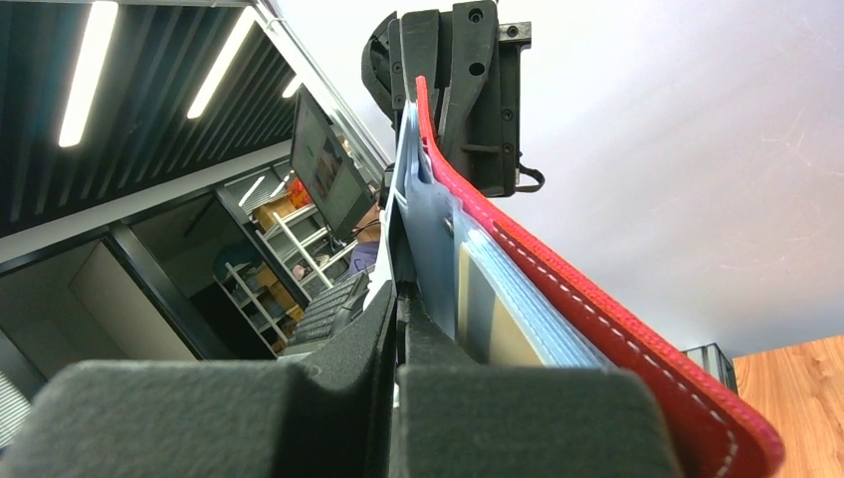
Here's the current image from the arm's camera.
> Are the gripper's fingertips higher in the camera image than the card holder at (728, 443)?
Yes.
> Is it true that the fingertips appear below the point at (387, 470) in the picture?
No.
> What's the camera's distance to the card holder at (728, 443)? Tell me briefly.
Around 57 millimeters.
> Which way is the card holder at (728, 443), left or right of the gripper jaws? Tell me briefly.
Should be right.
